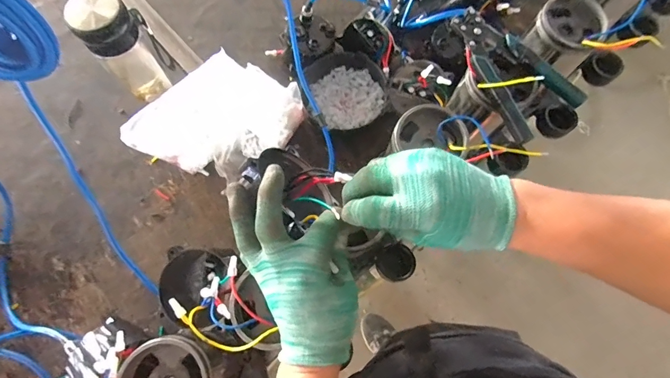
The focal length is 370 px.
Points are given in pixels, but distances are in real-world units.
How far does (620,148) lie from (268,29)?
150.7 centimetres

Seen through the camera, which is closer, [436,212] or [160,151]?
[436,212]

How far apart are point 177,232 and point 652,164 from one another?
1802 millimetres

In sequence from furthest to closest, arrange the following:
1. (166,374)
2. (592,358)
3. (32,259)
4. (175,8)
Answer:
(592,358)
(175,8)
(32,259)
(166,374)

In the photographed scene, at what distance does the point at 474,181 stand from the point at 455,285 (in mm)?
1136

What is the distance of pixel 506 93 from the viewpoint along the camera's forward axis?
0.443 meters

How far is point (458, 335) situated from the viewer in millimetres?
473

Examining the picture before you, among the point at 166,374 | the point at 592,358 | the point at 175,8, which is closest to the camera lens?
the point at 166,374

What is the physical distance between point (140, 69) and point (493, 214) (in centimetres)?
51.3

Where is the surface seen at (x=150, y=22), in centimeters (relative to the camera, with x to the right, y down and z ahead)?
(-34.3, -30.9, 69.1)

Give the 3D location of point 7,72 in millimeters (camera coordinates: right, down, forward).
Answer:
(-263, -93, 297)

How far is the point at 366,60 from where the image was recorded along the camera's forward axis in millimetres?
646

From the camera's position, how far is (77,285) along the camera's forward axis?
0.553m

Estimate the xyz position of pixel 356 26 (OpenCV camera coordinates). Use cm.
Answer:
(3.8, -28.1, 64.2)

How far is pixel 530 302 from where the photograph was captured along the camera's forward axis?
4.669 feet

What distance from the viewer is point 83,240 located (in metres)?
0.566

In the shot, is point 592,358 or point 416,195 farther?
point 592,358

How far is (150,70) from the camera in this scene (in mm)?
555

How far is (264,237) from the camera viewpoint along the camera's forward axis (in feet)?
1.019

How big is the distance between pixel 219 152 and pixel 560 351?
4.766 ft

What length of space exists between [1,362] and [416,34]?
0.822 meters

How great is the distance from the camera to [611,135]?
1.485m

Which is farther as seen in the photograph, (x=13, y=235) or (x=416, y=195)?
(x=13, y=235)
